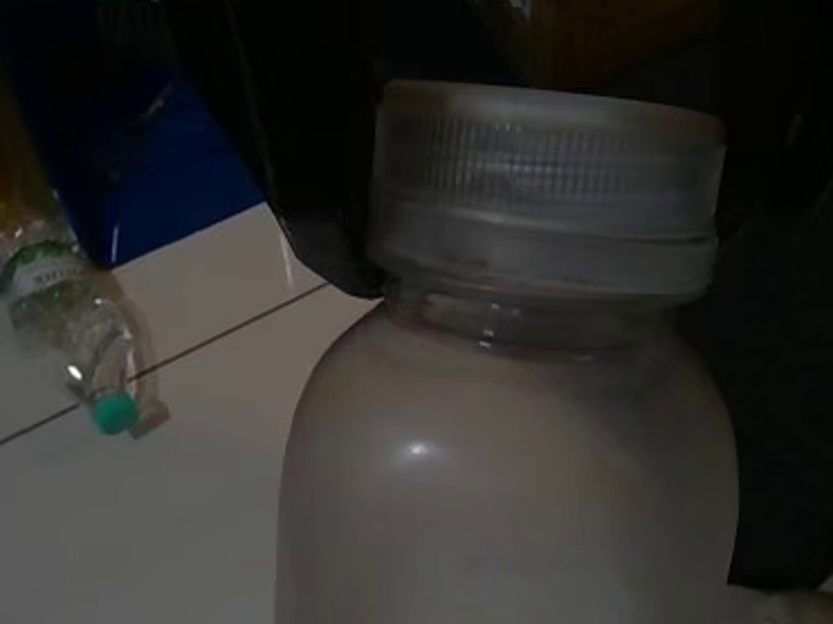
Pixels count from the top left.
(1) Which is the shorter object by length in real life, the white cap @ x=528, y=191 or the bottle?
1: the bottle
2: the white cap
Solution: 2
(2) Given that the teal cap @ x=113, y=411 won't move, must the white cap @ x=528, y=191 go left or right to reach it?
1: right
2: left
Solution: 2
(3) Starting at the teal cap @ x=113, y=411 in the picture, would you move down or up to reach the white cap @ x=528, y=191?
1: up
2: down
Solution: 1
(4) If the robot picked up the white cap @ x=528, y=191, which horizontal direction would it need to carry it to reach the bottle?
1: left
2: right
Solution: 1
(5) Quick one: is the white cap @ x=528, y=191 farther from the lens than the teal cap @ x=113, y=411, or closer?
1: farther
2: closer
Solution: 2
